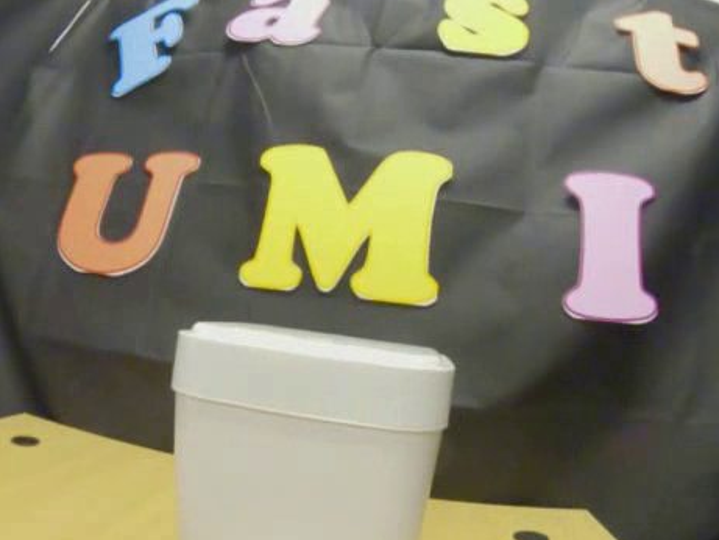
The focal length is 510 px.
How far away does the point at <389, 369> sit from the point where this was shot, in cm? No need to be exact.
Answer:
31 centimetres
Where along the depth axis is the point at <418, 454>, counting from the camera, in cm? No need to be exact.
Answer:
30 centimetres
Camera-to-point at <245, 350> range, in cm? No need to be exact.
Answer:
32 centimetres
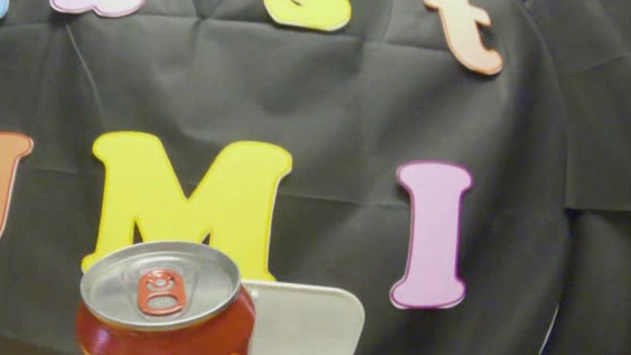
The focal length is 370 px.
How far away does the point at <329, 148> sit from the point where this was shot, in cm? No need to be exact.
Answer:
64 centimetres
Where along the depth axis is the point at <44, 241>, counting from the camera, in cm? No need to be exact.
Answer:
48 centimetres
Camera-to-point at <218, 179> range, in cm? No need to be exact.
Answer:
58 centimetres
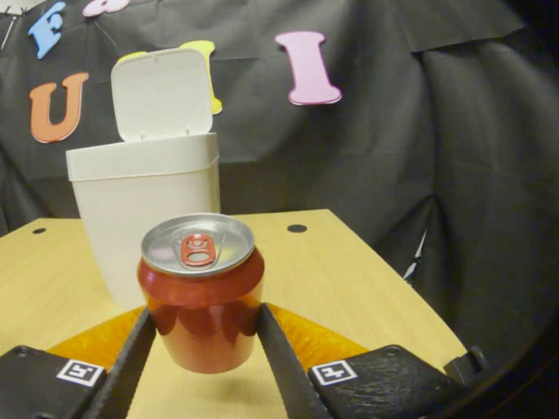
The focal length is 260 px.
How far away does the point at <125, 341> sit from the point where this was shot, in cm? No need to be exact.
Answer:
8 centimetres
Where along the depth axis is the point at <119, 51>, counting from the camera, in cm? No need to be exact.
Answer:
59 centimetres
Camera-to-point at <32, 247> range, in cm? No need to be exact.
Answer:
46 centimetres
